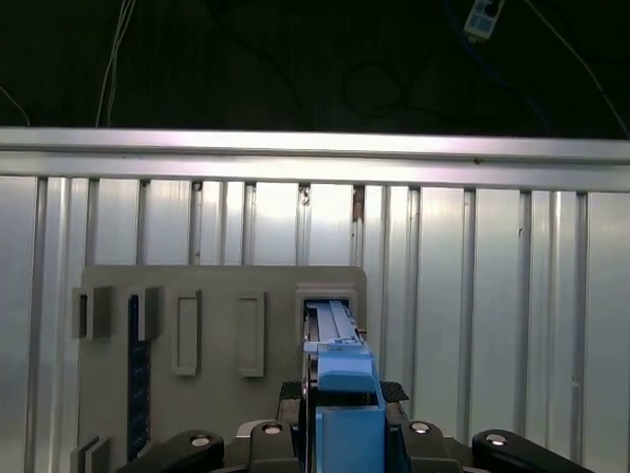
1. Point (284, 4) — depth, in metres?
1.157 metres
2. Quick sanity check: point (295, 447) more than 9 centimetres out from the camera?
yes
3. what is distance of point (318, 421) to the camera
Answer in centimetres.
12.8 centimetres
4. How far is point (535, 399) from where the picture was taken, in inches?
11.7 inches
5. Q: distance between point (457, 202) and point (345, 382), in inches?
8.1 inches
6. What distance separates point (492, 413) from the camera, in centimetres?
29.7 centimetres
